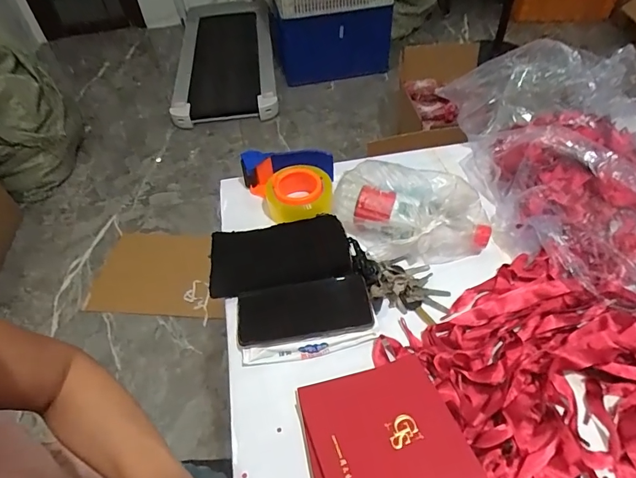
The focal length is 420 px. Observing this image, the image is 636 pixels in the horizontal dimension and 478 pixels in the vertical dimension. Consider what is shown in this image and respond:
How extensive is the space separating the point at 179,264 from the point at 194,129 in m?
0.924

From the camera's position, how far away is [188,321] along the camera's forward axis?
1.486m

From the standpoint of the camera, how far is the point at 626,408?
0.447 meters

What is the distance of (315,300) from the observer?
57.5 cm

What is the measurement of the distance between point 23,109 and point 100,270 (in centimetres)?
91.2

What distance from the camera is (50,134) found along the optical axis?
6.537ft

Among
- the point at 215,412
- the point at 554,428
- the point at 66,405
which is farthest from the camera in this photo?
the point at 215,412

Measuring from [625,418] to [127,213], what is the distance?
1.839 m

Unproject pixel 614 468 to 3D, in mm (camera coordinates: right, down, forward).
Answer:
(295, 227, 419)

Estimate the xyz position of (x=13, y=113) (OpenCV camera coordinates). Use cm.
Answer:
(-138.6, -56.8, 192.2)

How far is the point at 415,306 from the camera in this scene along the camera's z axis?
548 millimetres

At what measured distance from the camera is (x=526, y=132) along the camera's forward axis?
0.621 meters

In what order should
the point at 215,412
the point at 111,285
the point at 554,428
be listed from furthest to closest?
1. the point at 111,285
2. the point at 215,412
3. the point at 554,428

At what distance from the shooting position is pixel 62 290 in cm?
164.8

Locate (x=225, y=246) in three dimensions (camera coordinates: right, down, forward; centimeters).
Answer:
(-13.6, 1.1, 62.3)

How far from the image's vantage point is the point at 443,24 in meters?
2.387

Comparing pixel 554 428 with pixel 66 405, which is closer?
pixel 66 405

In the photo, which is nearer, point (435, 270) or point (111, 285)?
point (435, 270)

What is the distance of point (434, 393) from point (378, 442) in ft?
0.246

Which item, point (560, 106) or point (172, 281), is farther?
point (172, 281)

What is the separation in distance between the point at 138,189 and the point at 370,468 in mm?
1779

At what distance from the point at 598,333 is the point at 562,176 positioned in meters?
0.234

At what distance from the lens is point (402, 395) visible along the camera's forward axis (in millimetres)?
442
